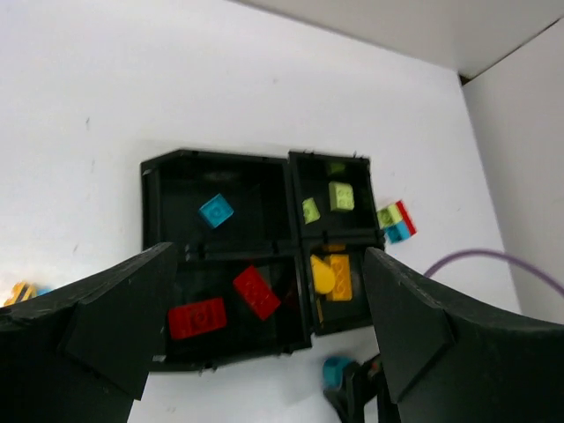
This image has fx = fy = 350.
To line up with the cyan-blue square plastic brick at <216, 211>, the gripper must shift left.
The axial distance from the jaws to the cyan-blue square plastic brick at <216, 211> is 21cm.
